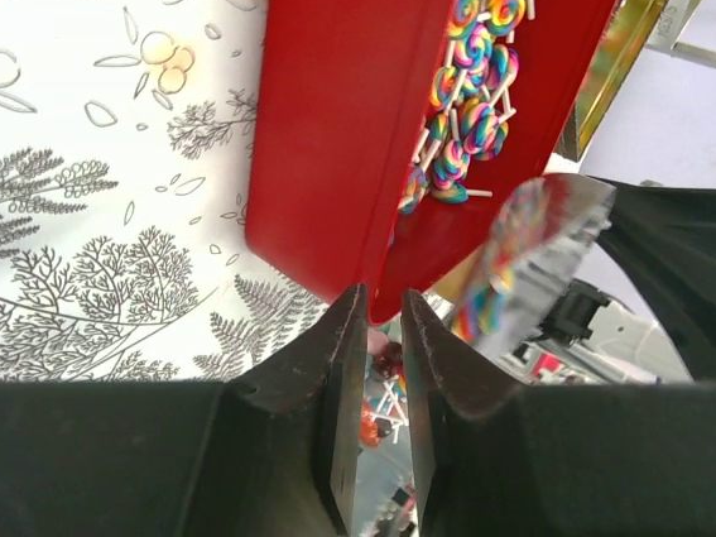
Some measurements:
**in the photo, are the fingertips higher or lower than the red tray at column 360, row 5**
lower

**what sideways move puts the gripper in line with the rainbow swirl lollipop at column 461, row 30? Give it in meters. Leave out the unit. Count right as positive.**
+0.036

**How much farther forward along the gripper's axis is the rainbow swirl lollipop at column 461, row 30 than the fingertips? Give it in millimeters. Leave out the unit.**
146

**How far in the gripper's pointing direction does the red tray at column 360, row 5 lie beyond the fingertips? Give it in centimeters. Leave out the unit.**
5.0

